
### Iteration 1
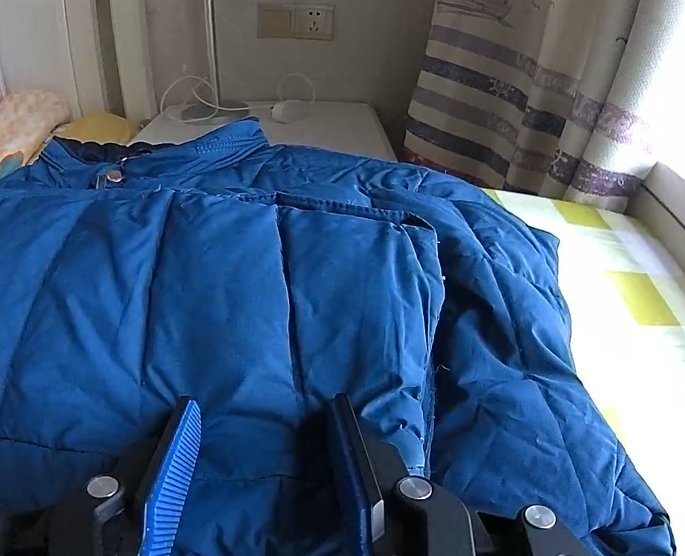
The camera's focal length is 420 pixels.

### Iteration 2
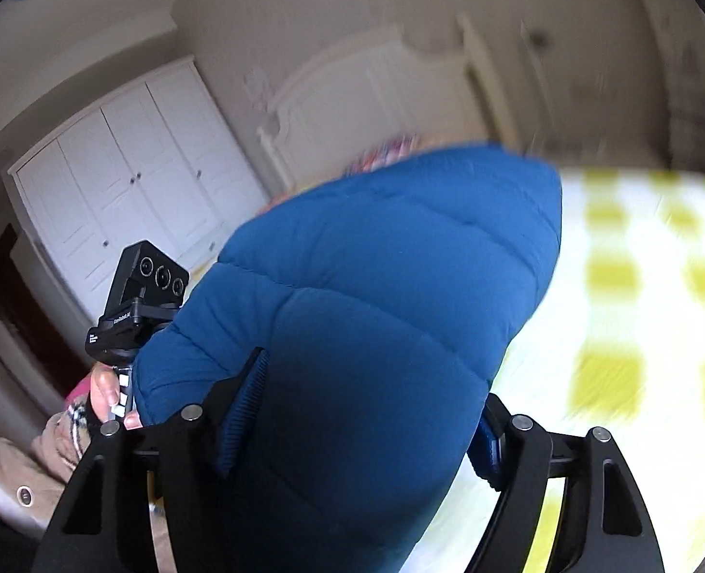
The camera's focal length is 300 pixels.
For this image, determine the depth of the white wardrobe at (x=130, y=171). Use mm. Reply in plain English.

The distance between the camera and the white wardrobe at (x=130, y=171) comes out to 1493 millimeters.

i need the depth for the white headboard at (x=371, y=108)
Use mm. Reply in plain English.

The z-distance from the camera to the white headboard at (x=371, y=108) is 1155 millimeters.

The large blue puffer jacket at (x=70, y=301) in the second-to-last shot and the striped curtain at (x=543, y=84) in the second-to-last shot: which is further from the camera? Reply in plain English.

Measured from the camera, the farther of the large blue puffer jacket at (x=70, y=301) in the second-to-last shot and the striped curtain at (x=543, y=84) in the second-to-last shot is the striped curtain.

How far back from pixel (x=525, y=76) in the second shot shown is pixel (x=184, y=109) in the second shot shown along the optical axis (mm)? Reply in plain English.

Behind pixel (x=525, y=76) in the second shot shown, at a greater camera distance, sits pixel (x=184, y=109) in the second shot shown, by 979 millimeters.

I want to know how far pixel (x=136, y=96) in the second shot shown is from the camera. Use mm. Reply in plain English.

In camera coordinates, pixel (x=136, y=96) in the second shot shown has a depth of 1406 millimeters.

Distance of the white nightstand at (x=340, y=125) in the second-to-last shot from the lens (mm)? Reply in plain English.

The distance between the lens and the white nightstand at (x=340, y=125) in the second-to-last shot is 788 millimeters.

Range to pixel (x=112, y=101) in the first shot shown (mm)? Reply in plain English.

The range from the camera to pixel (x=112, y=101) in the first shot shown is 825 millimeters.

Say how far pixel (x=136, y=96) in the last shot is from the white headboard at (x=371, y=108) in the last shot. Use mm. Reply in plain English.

Going straight from pixel (x=136, y=96) in the last shot to the white headboard at (x=371, y=108) in the last shot covers 1757 millimeters.

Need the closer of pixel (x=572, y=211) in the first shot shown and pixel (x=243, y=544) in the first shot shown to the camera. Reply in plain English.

In the depth comparison of pixel (x=572, y=211) in the first shot shown and pixel (x=243, y=544) in the first shot shown, the closer one is pixel (x=243, y=544) in the first shot shown.

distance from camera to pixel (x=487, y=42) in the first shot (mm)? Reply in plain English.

Pixel (x=487, y=42) in the first shot is at a depth of 557 millimeters.

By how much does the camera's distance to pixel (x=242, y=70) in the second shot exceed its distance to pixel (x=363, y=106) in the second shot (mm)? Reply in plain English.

Pixel (x=242, y=70) in the second shot is farther from the camera than pixel (x=363, y=106) in the second shot by 259 millimeters.

